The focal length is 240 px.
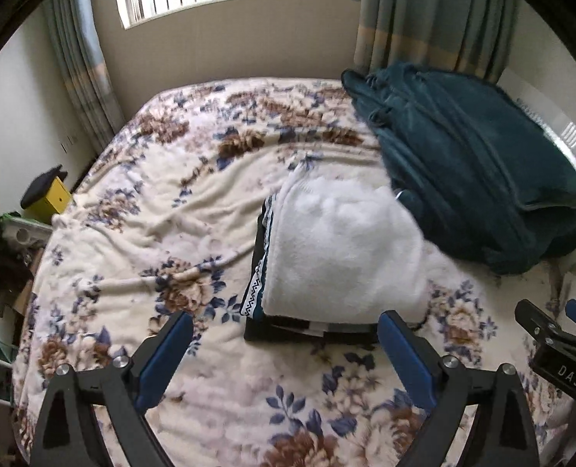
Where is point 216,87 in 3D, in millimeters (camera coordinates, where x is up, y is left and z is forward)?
(584, 280, 789)

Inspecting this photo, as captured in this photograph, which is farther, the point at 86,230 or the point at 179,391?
the point at 86,230

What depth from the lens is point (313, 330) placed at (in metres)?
0.264

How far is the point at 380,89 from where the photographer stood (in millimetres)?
636

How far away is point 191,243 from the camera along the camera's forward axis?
1.154 feet

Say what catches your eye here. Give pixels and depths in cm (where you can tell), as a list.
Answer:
- floral bed cover [135,228]: 36.7 cm
- yellow box [50,197]
- folded white fluffy garment [340,251]

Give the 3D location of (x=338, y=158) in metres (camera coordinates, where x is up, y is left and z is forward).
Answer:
(0.160, -0.107, 0.485)

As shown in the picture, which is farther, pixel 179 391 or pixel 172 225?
pixel 172 225

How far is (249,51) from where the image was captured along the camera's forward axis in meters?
0.850

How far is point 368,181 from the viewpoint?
44.2 cm

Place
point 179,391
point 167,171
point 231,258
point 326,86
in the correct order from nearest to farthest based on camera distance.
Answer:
point 179,391, point 231,258, point 167,171, point 326,86

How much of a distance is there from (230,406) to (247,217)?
282 millimetres

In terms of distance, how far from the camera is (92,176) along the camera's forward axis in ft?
1.635

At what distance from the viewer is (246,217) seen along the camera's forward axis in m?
0.384

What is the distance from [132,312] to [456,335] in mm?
485

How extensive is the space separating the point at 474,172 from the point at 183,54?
124.3cm

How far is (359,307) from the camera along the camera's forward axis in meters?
0.252

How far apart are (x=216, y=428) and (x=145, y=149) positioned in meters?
0.638
